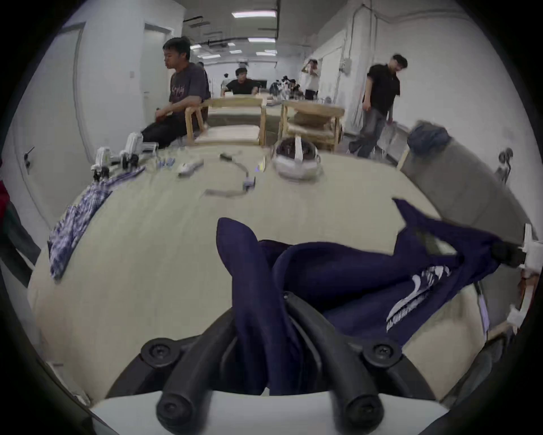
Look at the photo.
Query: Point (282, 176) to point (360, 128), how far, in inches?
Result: Roughly 137.8 inches in a straight line.
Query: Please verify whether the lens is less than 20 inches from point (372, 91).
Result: nope
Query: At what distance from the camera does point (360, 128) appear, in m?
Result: The camera is 2.868 metres from point (360, 128).
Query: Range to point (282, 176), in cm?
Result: 58.9 centimetres or so.
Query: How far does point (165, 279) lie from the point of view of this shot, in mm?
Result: Its depth is about 275 millimetres.
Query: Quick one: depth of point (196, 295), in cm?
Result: It's 26.3 centimetres away.
